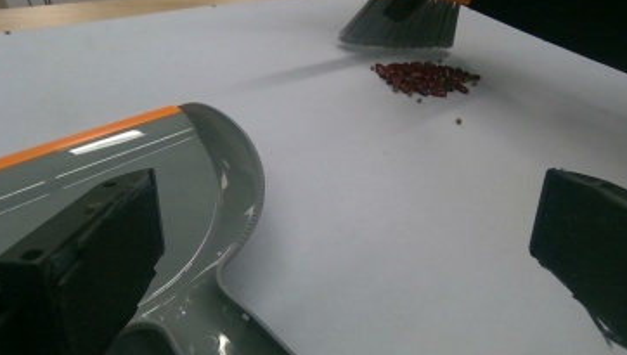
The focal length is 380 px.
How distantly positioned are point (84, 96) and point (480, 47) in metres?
0.445

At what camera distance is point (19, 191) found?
0.187 m

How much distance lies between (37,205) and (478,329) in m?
0.226

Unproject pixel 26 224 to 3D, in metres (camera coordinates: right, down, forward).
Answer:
(-0.137, 0.022, 0.175)

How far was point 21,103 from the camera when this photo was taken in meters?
0.240

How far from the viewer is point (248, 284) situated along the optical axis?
17.6 cm

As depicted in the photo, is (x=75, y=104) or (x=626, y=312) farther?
(x=75, y=104)

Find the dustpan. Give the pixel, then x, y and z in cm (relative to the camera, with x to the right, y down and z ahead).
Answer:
[180,172], at (-7.8, -0.3, 22.0)

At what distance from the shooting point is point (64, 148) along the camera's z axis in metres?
0.214

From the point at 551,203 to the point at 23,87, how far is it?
1.021 ft

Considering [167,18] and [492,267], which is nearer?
[492,267]

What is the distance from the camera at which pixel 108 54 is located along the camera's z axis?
304mm

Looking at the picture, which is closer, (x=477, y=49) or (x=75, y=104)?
(x=75, y=104)

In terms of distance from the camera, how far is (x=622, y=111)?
406 mm

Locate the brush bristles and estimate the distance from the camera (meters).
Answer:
(402,25), 0.394 meters

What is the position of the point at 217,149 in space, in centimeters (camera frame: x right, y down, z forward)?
(-6.0, -1.7, 23.1)

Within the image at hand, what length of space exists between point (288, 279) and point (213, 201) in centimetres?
6.2

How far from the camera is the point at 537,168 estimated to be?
292mm

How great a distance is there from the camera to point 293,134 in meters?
0.268
